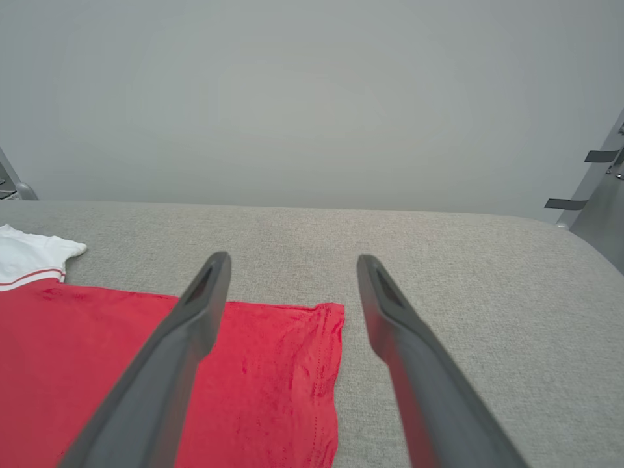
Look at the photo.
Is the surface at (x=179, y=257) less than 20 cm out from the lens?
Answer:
No
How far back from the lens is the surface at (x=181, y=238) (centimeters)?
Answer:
34.5 cm
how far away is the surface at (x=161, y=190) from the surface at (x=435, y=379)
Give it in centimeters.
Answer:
61.8 cm
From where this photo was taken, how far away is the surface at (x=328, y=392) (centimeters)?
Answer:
22.3 cm
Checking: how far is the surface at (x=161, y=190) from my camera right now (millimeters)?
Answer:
589 mm
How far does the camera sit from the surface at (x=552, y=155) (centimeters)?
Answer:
53.8 cm
